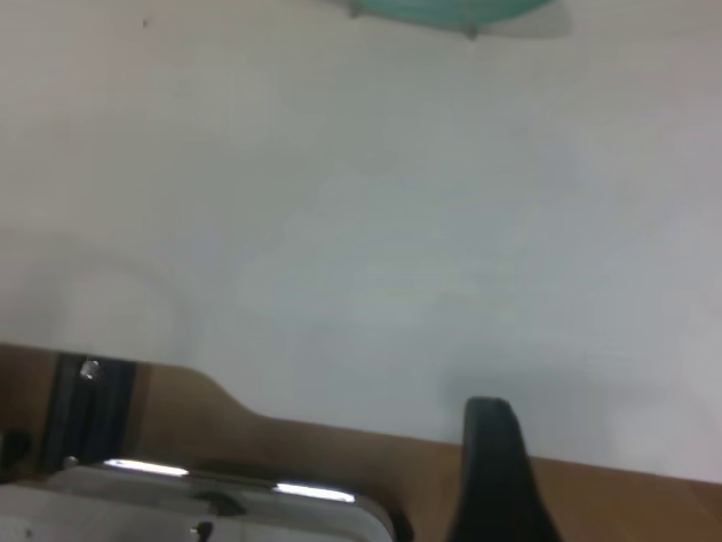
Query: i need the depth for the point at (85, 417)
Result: 46.9 cm
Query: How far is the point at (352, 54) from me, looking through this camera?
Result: 49.1 cm
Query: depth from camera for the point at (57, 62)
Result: 50.2 cm
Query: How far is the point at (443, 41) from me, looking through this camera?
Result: 48.9 cm
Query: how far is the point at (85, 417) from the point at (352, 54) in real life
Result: 30.9 cm
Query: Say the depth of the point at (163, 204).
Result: 48.5 cm
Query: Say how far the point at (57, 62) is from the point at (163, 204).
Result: 13.1 cm
